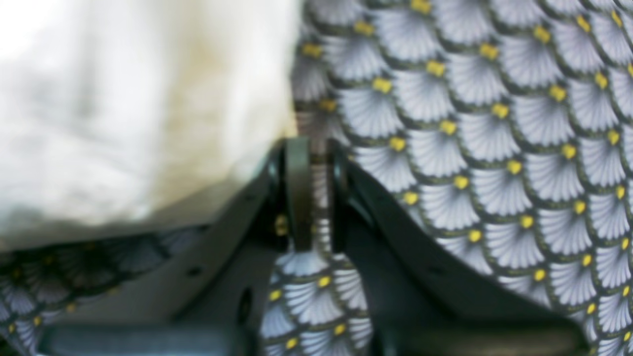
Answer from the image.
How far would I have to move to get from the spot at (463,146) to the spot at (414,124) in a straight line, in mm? 27 mm
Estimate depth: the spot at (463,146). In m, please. 0.135 m
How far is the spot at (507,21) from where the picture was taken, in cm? 12.9 cm
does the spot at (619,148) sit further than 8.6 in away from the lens no
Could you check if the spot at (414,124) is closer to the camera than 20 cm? yes
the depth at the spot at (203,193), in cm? 12.8 cm
